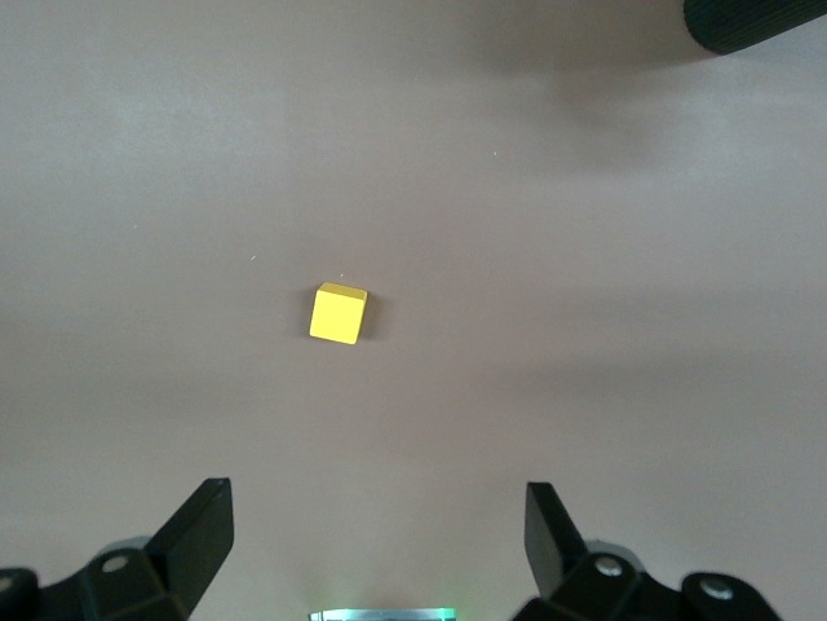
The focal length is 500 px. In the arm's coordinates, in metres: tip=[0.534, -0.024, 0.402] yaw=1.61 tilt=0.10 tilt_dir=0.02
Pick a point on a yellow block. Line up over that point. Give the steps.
Yellow block: at (340, 304)
Spot straight below the gripper: (403, 289)
Gap right in the picture ≈ -0.063 m
Gap up in the picture ≈ -0.007 m
Picture right, in the arm's axes = (cos(yaw), sin(yaw)) = (cos(1.61), sin(1.61)) = (-0.039, 0.999)
Picture up, in the arm's axes = (-sin(yaw), cos(yaw)) = (-0.999, -0.039)
Move = gap right * picture right + gap up * picture up = -0.063 * (-0.039, 0.999) + (-0.007) * (-0.999, -0.039) = (0.009, -0.063) m
Target = tip + move = (0.534, -0.024) + (0.009, -0.063) = (0.543, -0.087) m
Distance to move = sqrt(0.009^2 + (-0.063)^2) = 0.064 m
Lined up before moving (within 0.02 m)? 0.064 >= 0.02, so no
